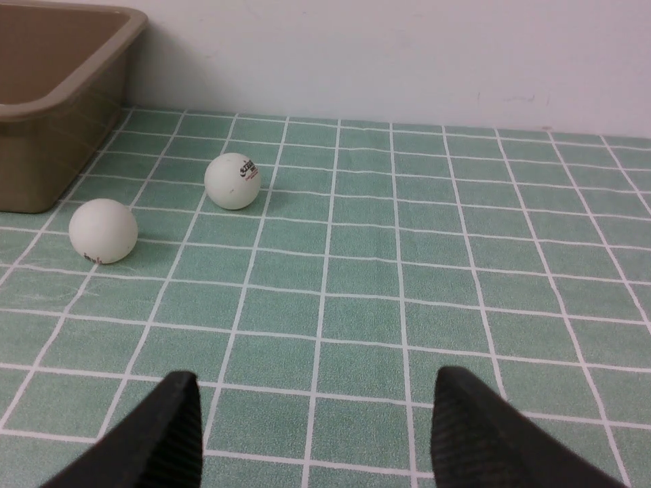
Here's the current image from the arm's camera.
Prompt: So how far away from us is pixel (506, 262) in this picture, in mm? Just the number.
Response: 410

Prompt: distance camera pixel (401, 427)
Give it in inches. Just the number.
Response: 11.5

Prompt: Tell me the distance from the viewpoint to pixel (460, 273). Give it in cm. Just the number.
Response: 39.6

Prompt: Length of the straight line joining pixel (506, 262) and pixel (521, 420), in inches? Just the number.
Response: 12.9

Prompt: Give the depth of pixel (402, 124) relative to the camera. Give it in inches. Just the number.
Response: 22.9

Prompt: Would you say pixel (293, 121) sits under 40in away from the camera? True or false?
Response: True.

